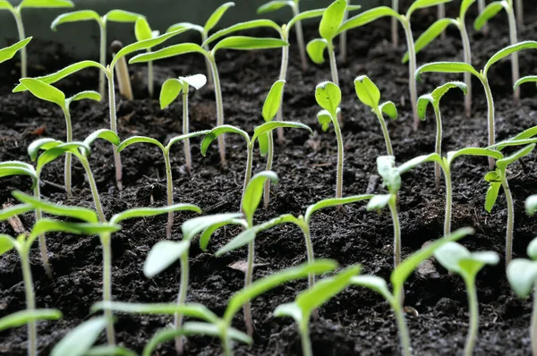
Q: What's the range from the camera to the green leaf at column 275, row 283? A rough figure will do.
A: It's 22 cm away.
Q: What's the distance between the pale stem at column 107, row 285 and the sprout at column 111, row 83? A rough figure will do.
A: My estimate is 11 cm.
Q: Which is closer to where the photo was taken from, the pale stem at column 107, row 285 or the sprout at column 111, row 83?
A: The pale stem is closer to the camera.
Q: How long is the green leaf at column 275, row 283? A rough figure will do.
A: 3 cm.
